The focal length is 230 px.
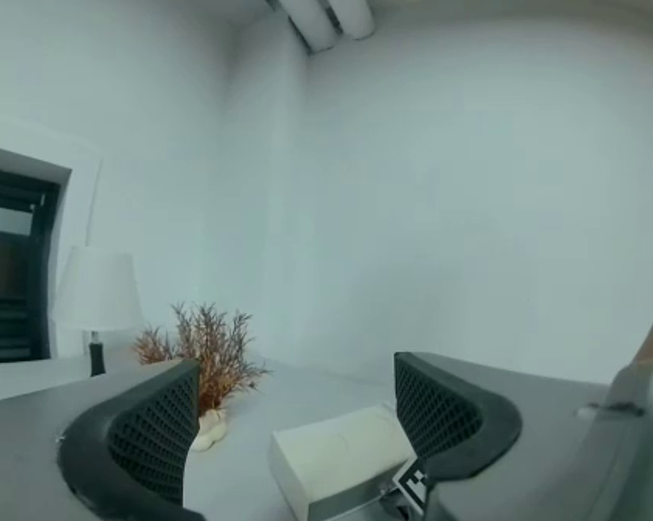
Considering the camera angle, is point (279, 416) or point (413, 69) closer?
point (279, 416)

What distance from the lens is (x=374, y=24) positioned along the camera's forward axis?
2.873 ft

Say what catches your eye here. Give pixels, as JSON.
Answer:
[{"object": "box", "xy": [338, 456]}]

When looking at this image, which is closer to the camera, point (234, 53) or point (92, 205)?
point (92, 205)

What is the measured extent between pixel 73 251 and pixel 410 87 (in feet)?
4.25

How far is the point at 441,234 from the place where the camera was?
0.83 meters

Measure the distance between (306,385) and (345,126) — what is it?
3.415 ft

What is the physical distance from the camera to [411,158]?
0.87m

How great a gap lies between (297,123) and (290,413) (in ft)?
3.64

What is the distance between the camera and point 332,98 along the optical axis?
98.6 cm

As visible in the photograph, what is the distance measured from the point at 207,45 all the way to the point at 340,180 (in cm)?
102.6

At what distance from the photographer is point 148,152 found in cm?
69.1

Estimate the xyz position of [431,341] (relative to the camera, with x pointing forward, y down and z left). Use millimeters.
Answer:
(838, 304, -393)

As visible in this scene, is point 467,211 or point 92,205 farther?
point 467,211

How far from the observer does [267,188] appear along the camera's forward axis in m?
0.87

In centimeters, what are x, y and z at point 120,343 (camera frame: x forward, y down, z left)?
(65.5, 33.3, 74.6)

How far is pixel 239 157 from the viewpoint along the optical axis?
927 mm

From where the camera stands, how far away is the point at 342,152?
974 millimetres
